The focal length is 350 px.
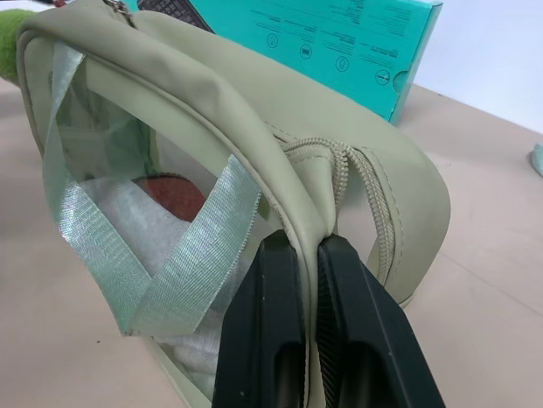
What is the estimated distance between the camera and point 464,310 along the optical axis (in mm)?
255

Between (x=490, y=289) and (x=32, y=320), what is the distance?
32.9 cm

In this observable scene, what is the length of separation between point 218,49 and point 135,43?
40 millimetres

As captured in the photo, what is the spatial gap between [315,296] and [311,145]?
4.8 cm

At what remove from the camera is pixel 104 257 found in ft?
0.528

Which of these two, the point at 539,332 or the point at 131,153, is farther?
the point at 539,332

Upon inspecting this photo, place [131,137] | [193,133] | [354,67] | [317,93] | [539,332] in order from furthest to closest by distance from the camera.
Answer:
1. [354,67]
2. [539,332]
3. [131,137]
4. [317,93]
5. [193,133]

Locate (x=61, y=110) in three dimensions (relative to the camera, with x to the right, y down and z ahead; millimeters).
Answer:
(-105, -46, 169)

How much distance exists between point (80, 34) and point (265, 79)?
0.268ft

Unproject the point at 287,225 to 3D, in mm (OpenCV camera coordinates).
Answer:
(4, 5, 85)

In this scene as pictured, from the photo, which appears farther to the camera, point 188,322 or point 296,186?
point 188,322

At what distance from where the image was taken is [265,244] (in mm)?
82

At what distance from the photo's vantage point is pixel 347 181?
0.354 feet

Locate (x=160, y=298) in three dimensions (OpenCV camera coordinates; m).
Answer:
(-0.038, 0.032, 0.116)

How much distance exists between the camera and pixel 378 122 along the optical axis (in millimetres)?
129

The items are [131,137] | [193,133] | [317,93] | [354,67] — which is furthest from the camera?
[354,67]

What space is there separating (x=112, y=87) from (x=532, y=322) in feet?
1.031

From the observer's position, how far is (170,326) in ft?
0.391

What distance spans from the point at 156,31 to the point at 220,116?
0.281 ft

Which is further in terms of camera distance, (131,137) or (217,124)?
(131,137)

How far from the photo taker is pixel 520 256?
31.0cm

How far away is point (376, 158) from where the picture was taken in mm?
109

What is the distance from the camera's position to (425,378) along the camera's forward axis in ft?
0.186
